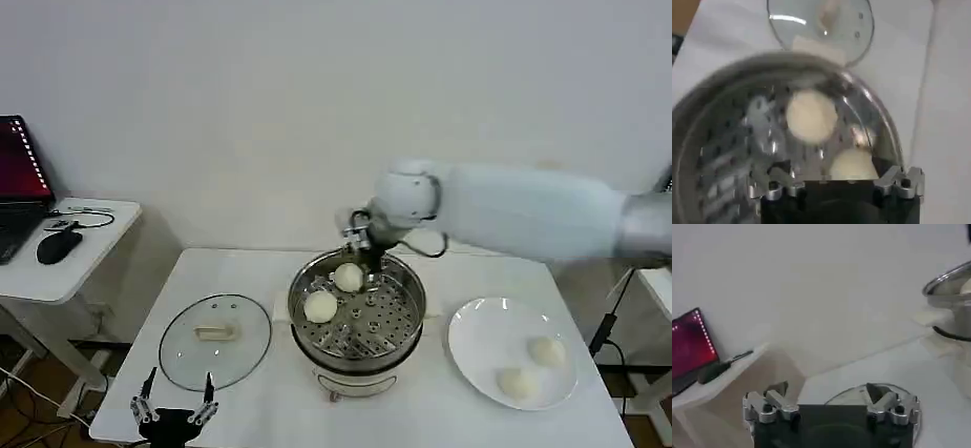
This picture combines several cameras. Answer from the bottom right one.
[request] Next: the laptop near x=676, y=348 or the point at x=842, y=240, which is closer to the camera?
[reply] Looks like the point at x=842, y=240.
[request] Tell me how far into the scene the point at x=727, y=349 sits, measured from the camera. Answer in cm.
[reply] Its depth is about 89.5 centimetres.
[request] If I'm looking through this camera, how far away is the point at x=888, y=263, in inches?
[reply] 25.9 inches, roughly.
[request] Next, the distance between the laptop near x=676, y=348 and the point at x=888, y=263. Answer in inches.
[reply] approx 38.6 inches
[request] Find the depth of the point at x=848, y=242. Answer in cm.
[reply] Somewhere near 67.1 centimetres.
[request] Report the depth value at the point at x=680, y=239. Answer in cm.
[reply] The point at x=680, y=239 sits about 81.9 centimetres away.
